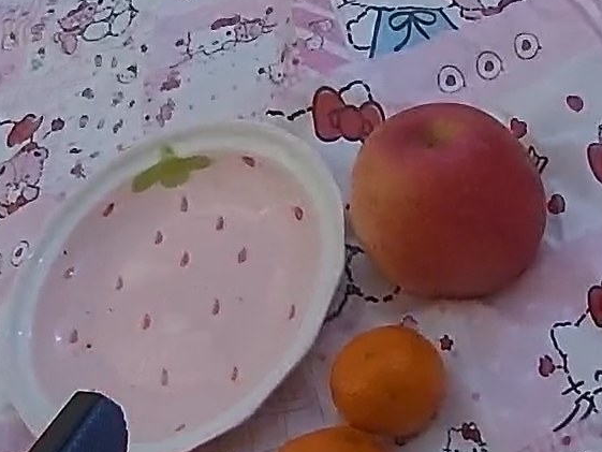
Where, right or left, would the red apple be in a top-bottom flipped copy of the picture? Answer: right
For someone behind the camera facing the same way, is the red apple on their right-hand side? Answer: yes
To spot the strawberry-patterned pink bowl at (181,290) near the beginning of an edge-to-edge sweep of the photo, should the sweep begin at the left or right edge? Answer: left
